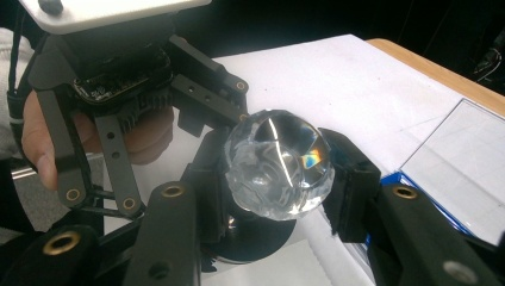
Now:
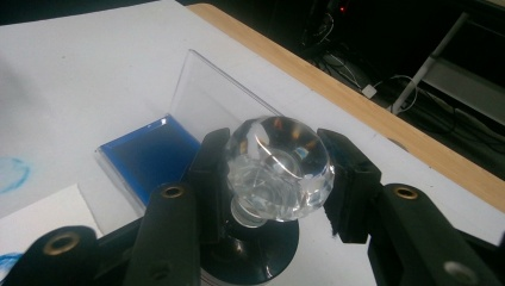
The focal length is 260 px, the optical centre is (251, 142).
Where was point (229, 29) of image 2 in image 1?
[419, 67]
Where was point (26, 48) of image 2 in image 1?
hidden
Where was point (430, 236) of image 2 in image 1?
on the gripper
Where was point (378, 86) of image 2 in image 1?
out of view
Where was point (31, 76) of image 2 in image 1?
hidden
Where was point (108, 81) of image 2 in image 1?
[312, 119]
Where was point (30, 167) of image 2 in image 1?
hidden
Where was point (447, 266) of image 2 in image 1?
on the gripper
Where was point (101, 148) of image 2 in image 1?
hidden
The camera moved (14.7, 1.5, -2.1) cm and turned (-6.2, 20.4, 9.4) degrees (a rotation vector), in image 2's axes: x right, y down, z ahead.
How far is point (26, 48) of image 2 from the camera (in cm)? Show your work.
In image 1: hidden, so can't triangulate
Depth ≈ 37.7 cm
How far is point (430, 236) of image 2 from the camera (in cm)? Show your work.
In image 1: it moves with the camera, so can't triangulate
Depth ≈ 5.3 cm
